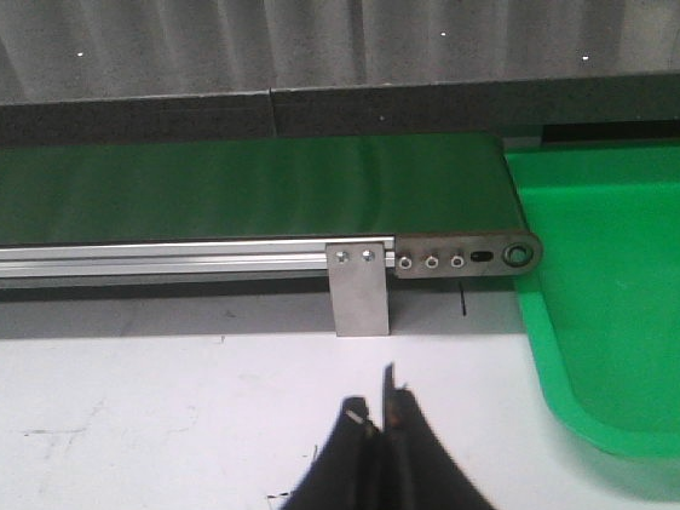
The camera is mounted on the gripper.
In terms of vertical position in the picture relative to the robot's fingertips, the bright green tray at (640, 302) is further up.
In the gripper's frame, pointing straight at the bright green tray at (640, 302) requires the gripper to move down.
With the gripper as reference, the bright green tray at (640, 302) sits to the right.
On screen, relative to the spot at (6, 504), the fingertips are higher.
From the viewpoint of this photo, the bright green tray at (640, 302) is 37.7 cm away.
